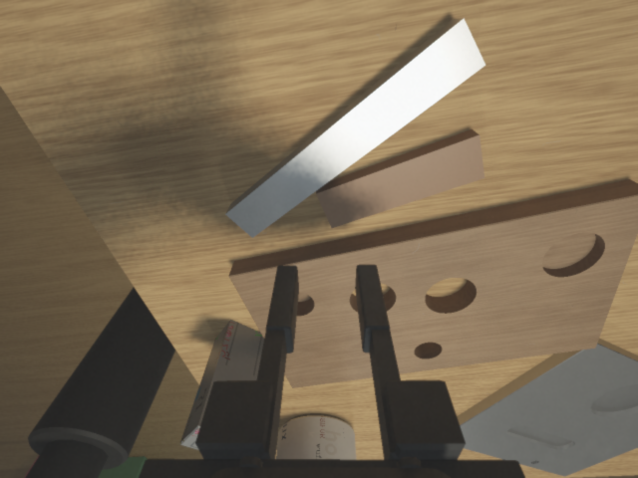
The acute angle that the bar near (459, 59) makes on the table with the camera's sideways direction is 40°.
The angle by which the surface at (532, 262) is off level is 0°.
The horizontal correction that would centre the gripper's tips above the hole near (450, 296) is 84 millimeters.
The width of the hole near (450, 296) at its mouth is 30 millimeters.
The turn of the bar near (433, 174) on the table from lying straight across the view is 22°.
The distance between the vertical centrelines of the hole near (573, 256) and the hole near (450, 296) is 65 millimeters.
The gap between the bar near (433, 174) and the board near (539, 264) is 14 millimeters.
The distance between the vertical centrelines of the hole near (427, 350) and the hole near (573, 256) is 103 millimeters.
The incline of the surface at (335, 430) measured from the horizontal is 90°.
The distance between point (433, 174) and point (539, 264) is 83 millimeters.
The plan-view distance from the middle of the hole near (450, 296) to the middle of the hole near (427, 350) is 52 millimeters.
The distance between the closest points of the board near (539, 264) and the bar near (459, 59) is 20 millimeters.
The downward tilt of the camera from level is 55°.
